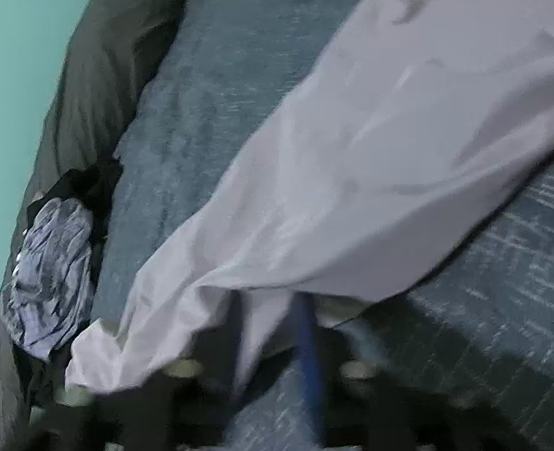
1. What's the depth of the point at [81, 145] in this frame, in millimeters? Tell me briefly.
From where the picture was taken, the point at [81, 145] is about 809 mm away.
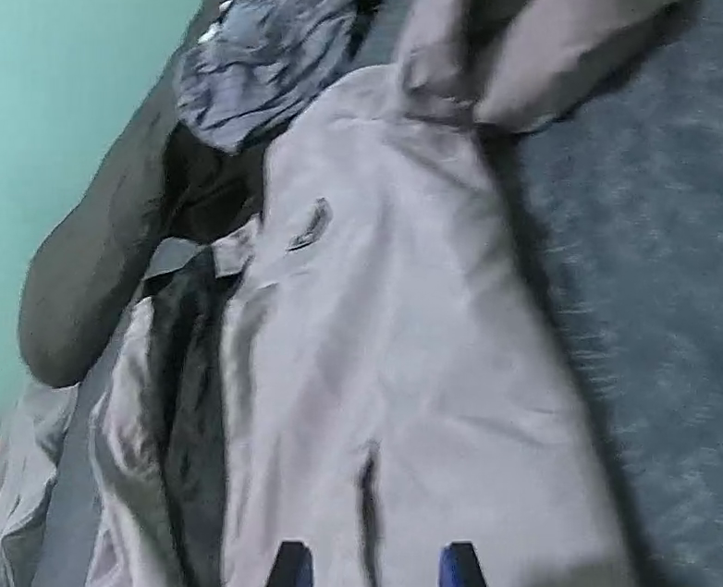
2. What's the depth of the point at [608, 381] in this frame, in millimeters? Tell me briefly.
From where the picture was taken, the point at [608, 381] is about 177 mm away.
